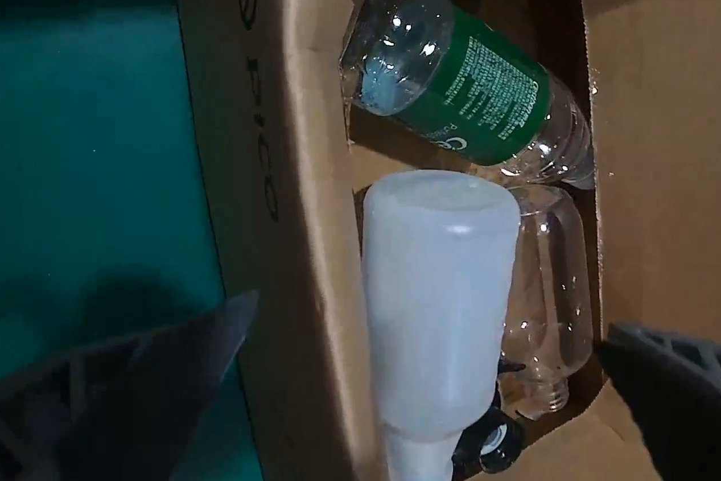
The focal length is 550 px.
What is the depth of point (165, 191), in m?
0.246
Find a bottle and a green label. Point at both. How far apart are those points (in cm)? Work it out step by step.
Bottle: pixel (425, 67), depth ≈ 22.4 cm
Green label: pixel (481, 106), depth ≈ 24.0 cm
Difference across the image ≈ 2.8 cm
Depth difference = 24.0 − 22.4 = 1.6 cm
Distance = √(difference across the image² + depth difference²) = √(2.8² + 1.6²) = 3.2 cm
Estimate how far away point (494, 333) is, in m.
0.257
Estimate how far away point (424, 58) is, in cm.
22.3
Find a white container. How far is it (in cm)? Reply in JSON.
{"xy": [441, 231], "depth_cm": 22.7}
